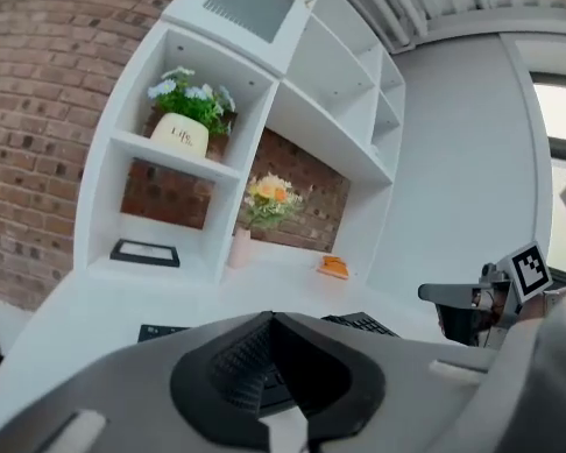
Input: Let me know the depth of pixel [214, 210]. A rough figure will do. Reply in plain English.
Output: The camera is 458 mm from pixel [214, 210].
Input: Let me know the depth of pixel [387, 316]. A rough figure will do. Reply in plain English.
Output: The camera is 477 mm from pixel [387, 316].
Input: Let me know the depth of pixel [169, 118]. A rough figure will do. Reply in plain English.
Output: The camera is 284 mm from pixel [169, 118].
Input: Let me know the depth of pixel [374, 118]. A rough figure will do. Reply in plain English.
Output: The camera is 594 mm from pixel [374, 118].
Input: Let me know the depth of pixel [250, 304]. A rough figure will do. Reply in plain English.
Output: The camera is 353 mm from pixel [250, 304].
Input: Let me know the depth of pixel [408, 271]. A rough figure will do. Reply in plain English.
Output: The camera is 910 mm from pixel [408, 271].
